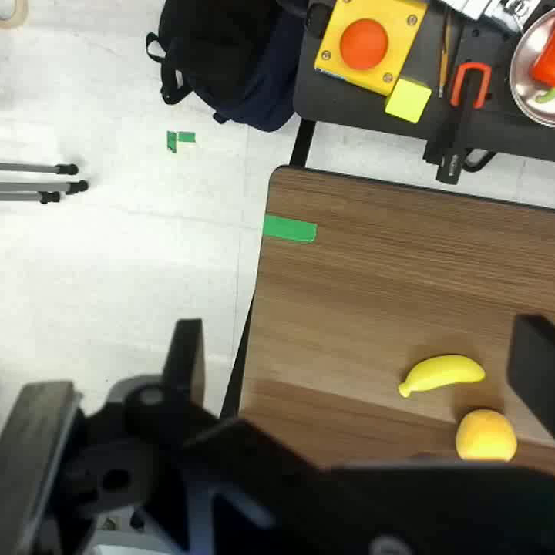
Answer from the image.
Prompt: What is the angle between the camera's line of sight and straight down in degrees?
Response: 27°

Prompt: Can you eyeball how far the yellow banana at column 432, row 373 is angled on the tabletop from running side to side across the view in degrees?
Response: 21°

